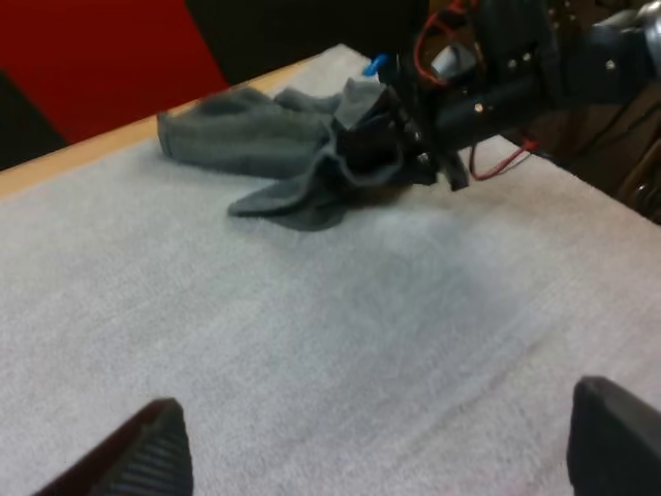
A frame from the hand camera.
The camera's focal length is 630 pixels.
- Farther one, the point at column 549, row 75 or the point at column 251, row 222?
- The point at column 251, row 222.
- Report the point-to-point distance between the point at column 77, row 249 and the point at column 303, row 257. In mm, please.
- ~189 mm.
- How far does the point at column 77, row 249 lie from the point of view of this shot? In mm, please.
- ~533 mm.
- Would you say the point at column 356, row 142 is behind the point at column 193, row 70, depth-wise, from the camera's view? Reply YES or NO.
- NO.
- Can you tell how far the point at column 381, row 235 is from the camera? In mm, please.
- ~592 mm.
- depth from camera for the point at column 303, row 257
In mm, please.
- ~559 mm.
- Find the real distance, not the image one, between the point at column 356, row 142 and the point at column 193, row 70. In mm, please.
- ~611 mm.
